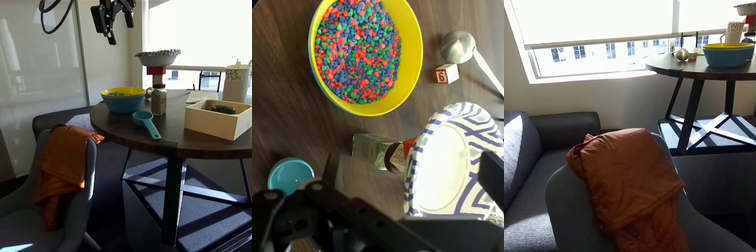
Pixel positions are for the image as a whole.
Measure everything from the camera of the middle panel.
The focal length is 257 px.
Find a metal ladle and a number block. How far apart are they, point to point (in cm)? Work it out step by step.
Metal ladle: at (457, 47), depth ≈ 45.2 cm
Number block: at (447, 74), depth ≈ 46.7 cm
Offset in the image plane ≈ 4.6 cm
Depth offset = 46.7 - 45.2 = 1.5 cm
Straight-line distance = √(offset in the image plane² + depth offset²) = √(4.6² + 1.5²) = 4.8 cm
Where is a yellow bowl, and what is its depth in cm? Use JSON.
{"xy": [411, 52], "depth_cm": 37.7}
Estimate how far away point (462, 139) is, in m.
0.30
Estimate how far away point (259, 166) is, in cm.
35.5
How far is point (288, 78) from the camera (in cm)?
35.6
